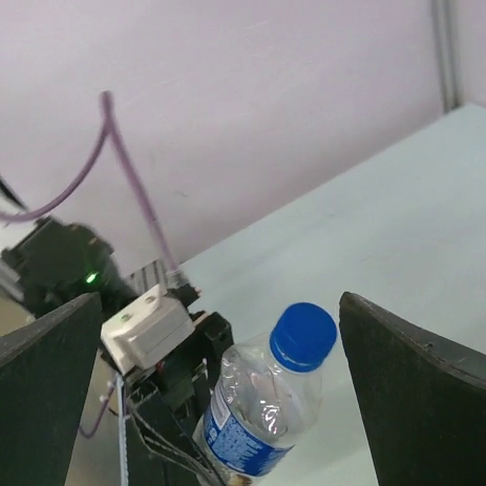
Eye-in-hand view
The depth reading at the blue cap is 8.0 inches.
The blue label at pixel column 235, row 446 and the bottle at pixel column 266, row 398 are 2.5 inches apart.
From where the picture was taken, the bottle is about 9.5 inches away.
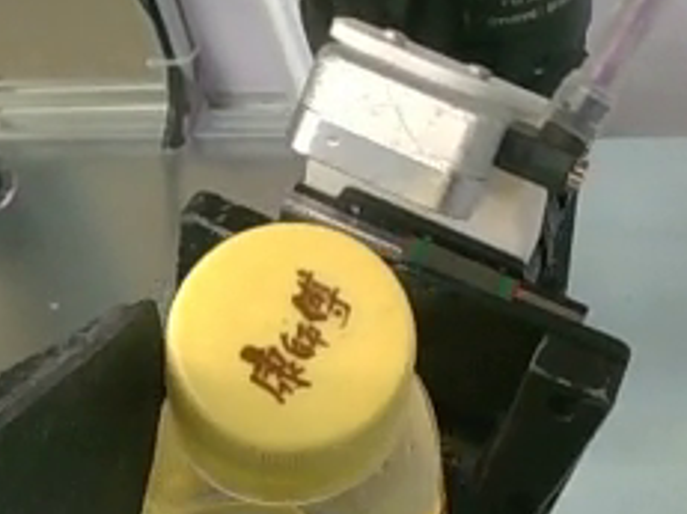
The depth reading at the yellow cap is 5.5 inches.
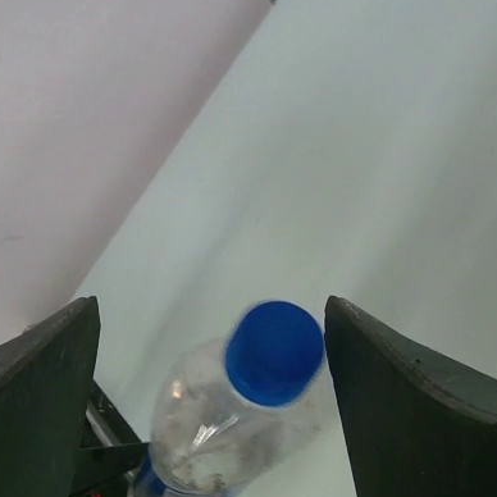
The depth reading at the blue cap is 6.0 inches.
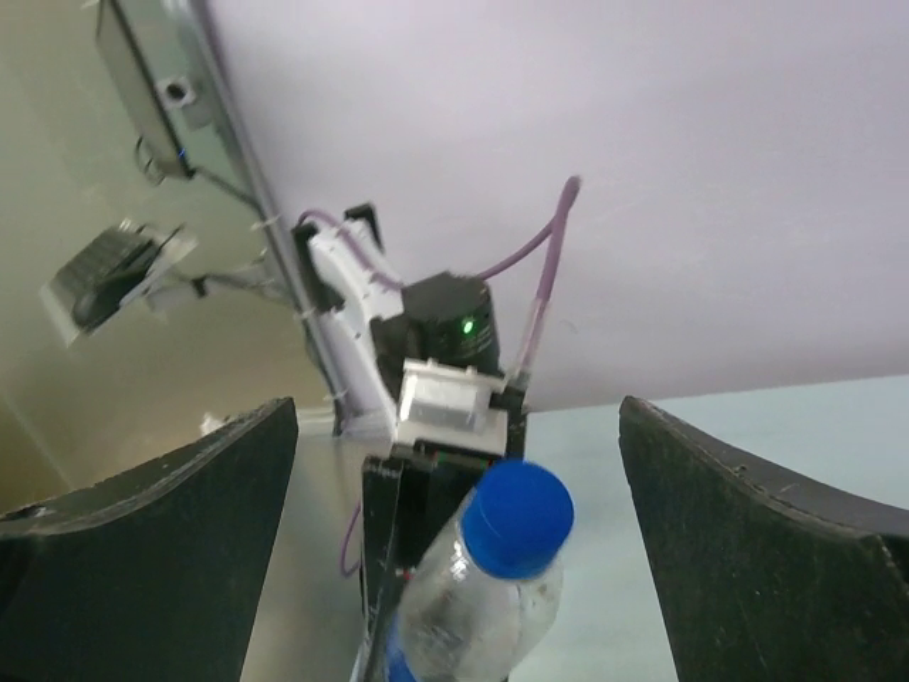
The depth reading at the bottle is 7.4 inches.
